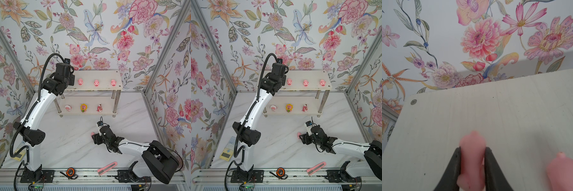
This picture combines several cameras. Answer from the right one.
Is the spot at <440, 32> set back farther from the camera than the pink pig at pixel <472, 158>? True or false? True.
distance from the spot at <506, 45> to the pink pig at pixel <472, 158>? I'd say 322 mm.
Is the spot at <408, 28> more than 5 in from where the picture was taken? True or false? True.
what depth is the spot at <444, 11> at Estimated at 250 mm.
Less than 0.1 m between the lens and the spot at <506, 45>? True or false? False.
